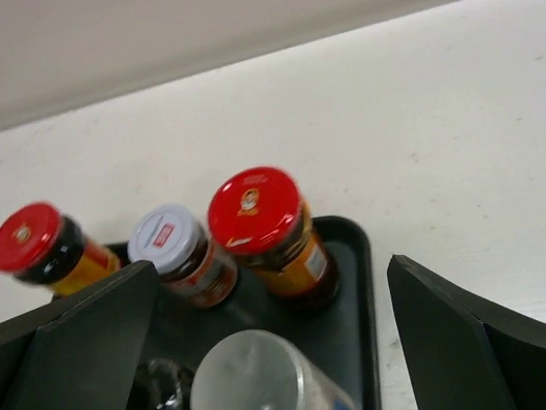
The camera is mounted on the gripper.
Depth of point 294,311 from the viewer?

35.1 centimetres

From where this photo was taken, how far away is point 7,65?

66.3 centimetres

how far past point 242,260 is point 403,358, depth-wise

4.3 centimetres

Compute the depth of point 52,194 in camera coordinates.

58.5 centimetres

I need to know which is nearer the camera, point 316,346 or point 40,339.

point 40,339

